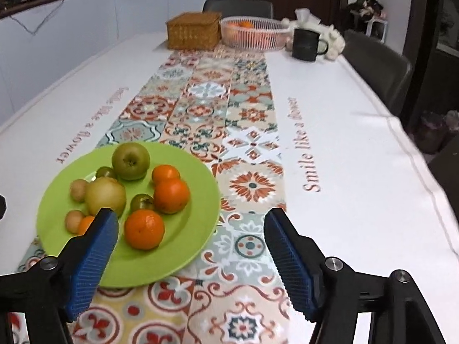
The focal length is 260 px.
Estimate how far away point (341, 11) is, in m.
1.70
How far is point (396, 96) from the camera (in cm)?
49.5
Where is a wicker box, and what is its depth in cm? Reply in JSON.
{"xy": [190, 30], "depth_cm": 77.6}
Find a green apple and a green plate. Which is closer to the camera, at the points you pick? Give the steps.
Green apple: at (129, 157), depth ≈ 31.2 cm
Green plate: at (129, 268), depth ≈ 22.0 cm
Compare the depths: 22.0 < 31.2
Closer: green plate
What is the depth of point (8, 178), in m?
0.34
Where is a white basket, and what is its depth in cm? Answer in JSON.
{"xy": [265, 34], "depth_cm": 75.8}
